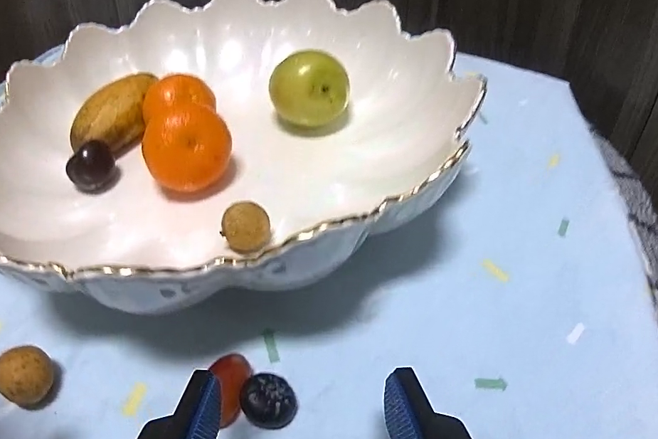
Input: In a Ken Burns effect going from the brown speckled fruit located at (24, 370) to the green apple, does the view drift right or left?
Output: right
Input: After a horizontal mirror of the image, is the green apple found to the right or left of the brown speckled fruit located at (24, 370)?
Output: left
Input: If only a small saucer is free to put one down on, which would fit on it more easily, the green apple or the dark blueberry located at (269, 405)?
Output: the dark blueberry
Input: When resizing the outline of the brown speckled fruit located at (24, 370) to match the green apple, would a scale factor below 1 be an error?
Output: yes
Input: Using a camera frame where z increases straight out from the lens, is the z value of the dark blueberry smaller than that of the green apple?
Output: yes
